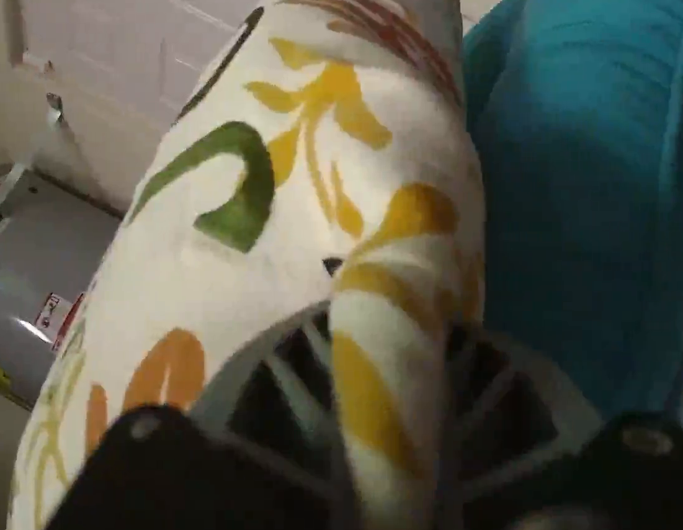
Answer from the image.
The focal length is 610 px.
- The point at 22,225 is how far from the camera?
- approx. 1.809 meters
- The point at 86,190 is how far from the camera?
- approx. 2.089 meters
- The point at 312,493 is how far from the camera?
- approx. 0.079 meters
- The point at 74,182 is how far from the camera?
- approx. 2.077 meters
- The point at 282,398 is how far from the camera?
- approx. 0.096 meters
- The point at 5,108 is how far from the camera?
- approx. 1.881 meters
